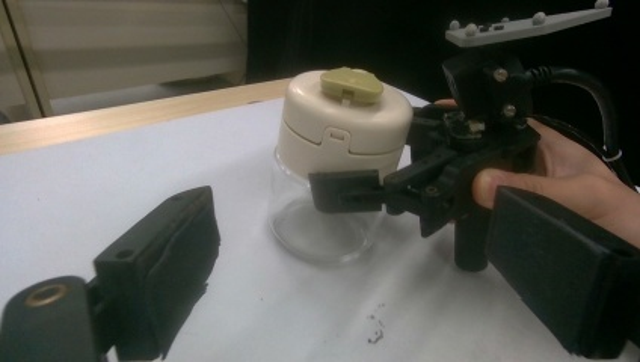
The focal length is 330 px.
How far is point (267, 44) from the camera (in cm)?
157.9
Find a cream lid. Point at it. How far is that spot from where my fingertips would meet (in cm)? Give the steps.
Where the fingertips would meet: at (348, 203), depth ~ 11.4 cm
Cream lid: at (343, 113), depth ~ 17.1 cm
Forward = object depth - fingertip depth = 17.1 - 11.4 = 5.7 cm
Right of the fingertips ~ 0.2 cm
Down from the fingertips ~ -4.3 cm
Straight-line distance = sqrt(forward**2 + right**2 + down**2) = sqrt(5.7**2 + 0.2**2 + (-4.3)**2) = 7.1 cm
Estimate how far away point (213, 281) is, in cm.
20.7
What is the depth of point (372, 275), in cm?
23.5
